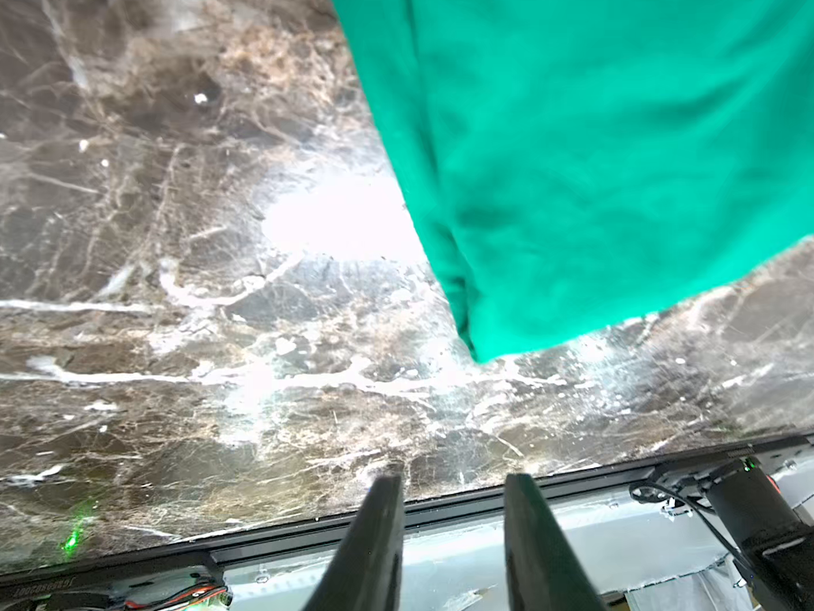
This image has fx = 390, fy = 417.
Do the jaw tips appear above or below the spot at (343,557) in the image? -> above
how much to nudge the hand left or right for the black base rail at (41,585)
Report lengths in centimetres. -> left: 28.5 cm
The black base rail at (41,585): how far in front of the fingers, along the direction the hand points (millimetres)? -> 86 mm
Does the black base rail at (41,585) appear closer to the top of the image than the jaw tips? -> no
